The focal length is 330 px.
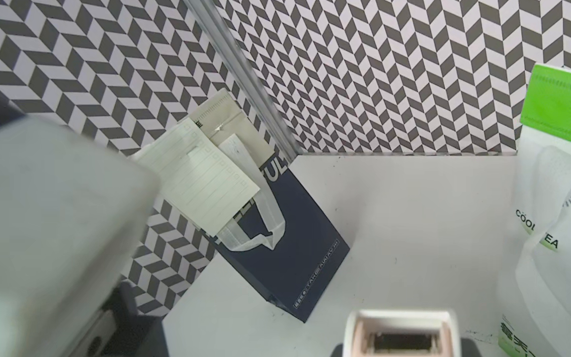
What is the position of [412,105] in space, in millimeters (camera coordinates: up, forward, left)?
(117, 534, -220)

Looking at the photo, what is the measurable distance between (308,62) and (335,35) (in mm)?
90

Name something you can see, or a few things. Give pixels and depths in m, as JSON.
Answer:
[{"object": "lined receipt", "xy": [213, 183], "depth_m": 0.374}, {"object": "navy bag", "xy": [295, 239], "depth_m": 0.441}]

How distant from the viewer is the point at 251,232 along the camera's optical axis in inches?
15.98

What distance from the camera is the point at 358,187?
60.0 centimetres

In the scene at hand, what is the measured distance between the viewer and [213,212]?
1.217 feet

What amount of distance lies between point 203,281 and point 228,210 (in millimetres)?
307

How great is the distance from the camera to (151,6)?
2.050ft

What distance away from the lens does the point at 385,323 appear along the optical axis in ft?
0.26

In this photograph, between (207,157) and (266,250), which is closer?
(207,157)

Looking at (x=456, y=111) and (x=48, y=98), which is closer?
(x=456, y=111)

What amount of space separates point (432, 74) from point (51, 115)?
1.814 feet

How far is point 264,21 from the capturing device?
627 mm

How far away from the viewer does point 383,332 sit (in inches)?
3.18

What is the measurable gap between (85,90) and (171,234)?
246 mm

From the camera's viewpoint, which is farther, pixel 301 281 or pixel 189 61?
pixel 189 61

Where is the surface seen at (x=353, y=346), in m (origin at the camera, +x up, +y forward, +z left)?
(-0.037, 0.078, -0.016)

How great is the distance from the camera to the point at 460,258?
386 mm
